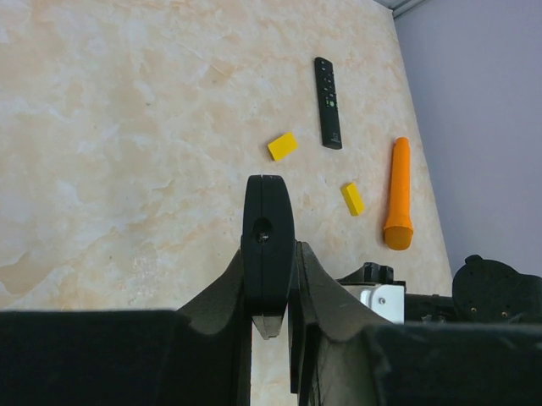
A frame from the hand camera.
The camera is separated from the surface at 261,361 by 423 mm.
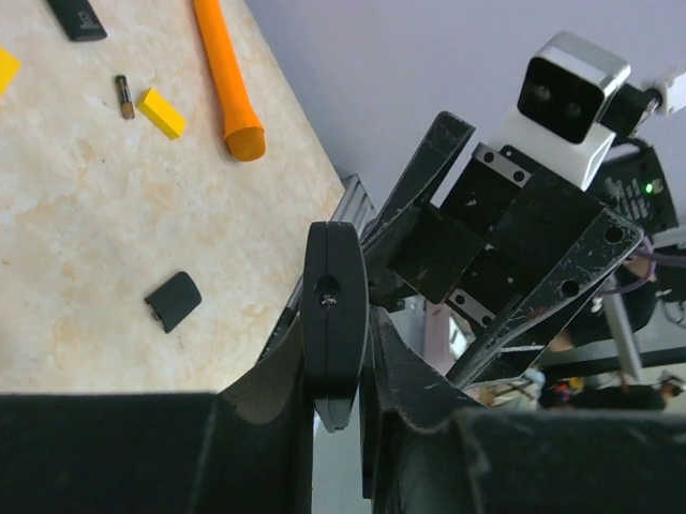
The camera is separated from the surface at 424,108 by 796 mm.
